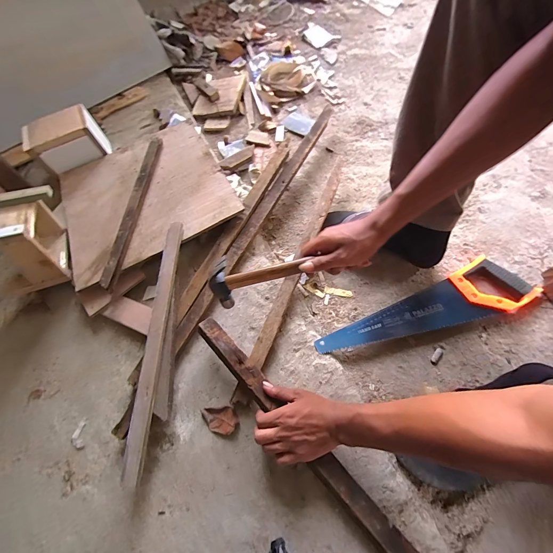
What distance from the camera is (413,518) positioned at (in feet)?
1.46

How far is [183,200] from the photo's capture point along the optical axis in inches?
27.03

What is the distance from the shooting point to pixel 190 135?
0.79m

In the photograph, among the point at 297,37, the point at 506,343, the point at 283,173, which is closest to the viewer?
the point at 506,343

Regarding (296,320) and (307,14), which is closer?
(296,320)

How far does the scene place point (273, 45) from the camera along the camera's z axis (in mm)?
1067

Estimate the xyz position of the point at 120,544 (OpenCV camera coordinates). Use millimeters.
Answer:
(-238, 408, 458)

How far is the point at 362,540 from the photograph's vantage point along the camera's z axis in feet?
1.40

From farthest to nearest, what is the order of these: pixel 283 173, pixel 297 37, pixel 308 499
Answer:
pixel 297 37 → pixel 283 173 → pixel 308 499

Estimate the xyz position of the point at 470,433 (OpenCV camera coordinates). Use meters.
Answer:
(0.170, 0.138, 0.263)

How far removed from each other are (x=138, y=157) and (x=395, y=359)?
2.524 ft

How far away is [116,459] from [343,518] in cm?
38.3

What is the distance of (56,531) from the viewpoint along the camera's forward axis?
0.47 metres

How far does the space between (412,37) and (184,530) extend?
1.46 m

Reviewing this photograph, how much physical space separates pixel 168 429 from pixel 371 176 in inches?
28.47

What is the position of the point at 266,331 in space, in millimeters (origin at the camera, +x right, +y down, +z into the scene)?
(-18, 102, 557)

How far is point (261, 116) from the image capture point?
34.71 inches

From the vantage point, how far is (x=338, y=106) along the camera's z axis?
0.90 meters

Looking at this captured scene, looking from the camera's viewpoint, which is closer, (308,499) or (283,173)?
(308,499)

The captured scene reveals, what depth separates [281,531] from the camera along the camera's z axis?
17.44 inches

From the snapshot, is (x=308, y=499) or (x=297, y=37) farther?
(x=297, y=37)

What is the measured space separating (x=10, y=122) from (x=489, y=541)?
1624mm

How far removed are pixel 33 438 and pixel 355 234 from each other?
2.195ft
